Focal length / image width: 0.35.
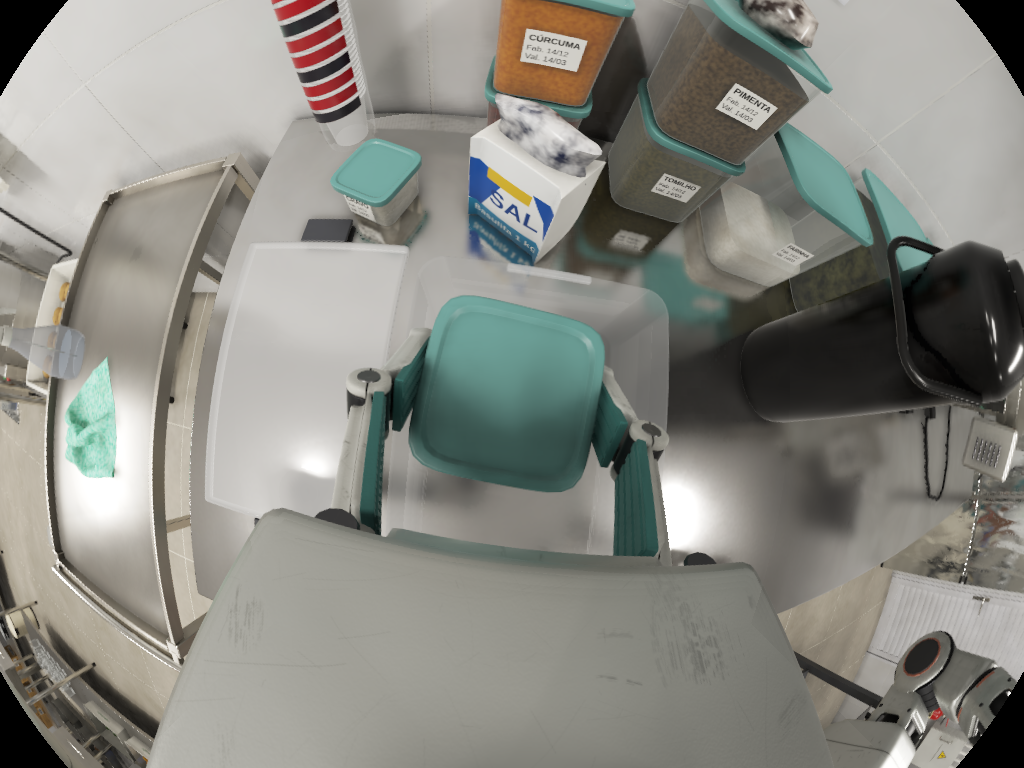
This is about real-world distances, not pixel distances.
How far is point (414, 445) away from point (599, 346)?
0.094 meters

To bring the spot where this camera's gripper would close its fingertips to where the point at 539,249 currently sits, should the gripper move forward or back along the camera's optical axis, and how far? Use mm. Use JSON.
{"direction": "forward", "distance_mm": 165}

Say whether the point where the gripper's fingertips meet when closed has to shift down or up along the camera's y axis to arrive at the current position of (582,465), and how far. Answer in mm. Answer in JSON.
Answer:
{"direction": "down", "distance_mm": 38}

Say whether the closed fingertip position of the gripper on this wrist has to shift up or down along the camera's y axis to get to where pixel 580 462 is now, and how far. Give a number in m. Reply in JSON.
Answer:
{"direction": "down", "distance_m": 0.037}

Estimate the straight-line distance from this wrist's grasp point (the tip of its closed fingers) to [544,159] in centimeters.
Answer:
19.9

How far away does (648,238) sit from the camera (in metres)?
0.400

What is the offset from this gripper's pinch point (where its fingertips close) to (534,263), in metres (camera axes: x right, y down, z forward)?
(0.026, -0.129, 0.196)

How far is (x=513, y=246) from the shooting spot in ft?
1.227

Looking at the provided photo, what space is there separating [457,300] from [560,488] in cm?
9.5

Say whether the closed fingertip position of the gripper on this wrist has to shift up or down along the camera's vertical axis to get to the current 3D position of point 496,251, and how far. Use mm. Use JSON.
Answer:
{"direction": "up", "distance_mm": 144}

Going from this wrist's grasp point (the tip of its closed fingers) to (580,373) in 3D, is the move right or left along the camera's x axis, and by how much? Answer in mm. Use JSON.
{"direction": "right", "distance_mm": 32}

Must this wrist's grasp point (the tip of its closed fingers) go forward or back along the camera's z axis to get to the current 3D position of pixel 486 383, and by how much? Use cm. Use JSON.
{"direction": "back", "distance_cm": 1.9}

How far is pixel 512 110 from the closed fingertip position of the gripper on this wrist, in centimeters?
22.0

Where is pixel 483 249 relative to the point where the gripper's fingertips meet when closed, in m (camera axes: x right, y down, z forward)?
(-0.030, -0.146, 0.197)

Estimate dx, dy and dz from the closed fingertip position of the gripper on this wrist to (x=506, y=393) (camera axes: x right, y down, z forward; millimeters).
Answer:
(-1, 6, -19)

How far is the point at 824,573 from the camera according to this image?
0.381 meters

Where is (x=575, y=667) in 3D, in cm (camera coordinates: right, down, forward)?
(0.8, 3.7, 3.6)

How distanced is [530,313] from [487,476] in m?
0.074

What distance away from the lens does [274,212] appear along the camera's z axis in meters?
0.344

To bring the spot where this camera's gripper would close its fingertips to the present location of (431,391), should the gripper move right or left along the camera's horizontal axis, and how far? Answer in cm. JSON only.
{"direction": "left", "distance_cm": 3.3}
